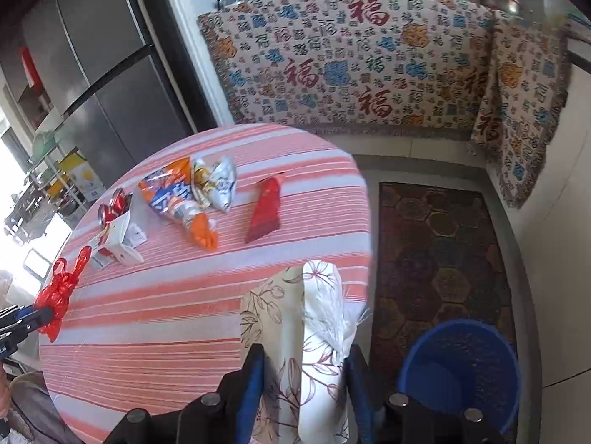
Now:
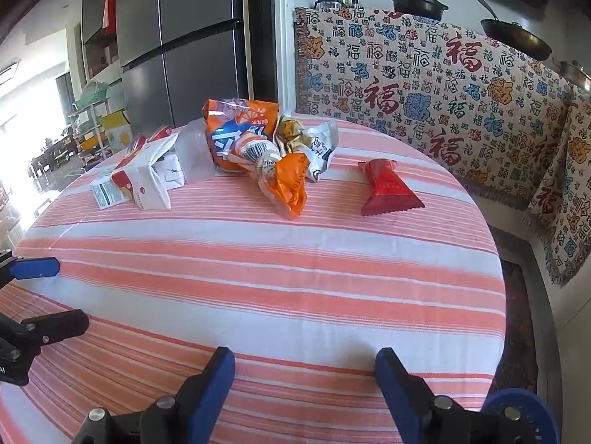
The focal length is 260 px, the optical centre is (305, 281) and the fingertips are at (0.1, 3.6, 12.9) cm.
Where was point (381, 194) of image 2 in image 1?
[255, 224]
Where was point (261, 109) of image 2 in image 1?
[176, 170]
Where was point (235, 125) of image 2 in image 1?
[164, 189]
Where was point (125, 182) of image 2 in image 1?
[108, 254]
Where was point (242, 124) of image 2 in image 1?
[168, 187]
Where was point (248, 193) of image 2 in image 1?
[186, 237]
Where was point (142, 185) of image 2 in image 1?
[120, 253]
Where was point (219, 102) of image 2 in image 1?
[146, 181]
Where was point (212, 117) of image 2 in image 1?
[146, 192]
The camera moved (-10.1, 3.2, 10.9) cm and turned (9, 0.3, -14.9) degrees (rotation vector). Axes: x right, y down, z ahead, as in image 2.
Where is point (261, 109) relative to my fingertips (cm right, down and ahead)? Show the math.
Same point in image 1: (176, 170)
Lens distortion: large, but it has little effect on this depth
Without the rotation = (176, 170) rotated by (-9, -0.3, 14.9) degrees = (208, 188)
Disparity in y = 188 - 109 = 79 px
Pixels from centre = 188 - 281 = -93 px
Depth = (focal length * move down - pixels from centre * move ahead) / disparity = (260 * 3.2 - (-93) * 10.9) / 79 = (832 - (-1013.7)) / 79 = 1845.7 / 79 = 23.4 cm
Right of the camera: about -4.8 cm
Down from the camera: about -18.8 cm
From the fingertips = (right, down, depth) - fingertips = (-4.8, -18.8, 23.4) - (0.1, 3.6, 12.9) = (-4.9, -22.4, 10.5) cm
Between the fingers? no
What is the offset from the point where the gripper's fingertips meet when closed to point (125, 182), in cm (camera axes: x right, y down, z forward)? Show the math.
Same point in image 1: (108, 254)
Lens distortion: large, but it has little effect on this depth
Without the rotation = (108, 254) rotated by (-9, -0.3, 14.9) degrees = (118, 245)
Disparity in y = 245 - 182 = 63 px
Pixels from centre = 245 - 281 = -36 px
Depth = (focal length * move down - pixels from centre * move ahead) / disparity = (260 * 3.2 - (-36) * 10.9) / 63 = (832 - (-392.4)) / 63 = 1224.4 / 63 = 19.4 cm
Right of the camera: about -17.6 cm
Down from the camera: about -9.6 cm
From the fingertips = (right, down, depth) - fingertips = (-17.6, -9.6, 19.4) - (0.1, 3.6, 12.9) = (-17.7, -13.2, 6.5) cm
Between the fingers? no
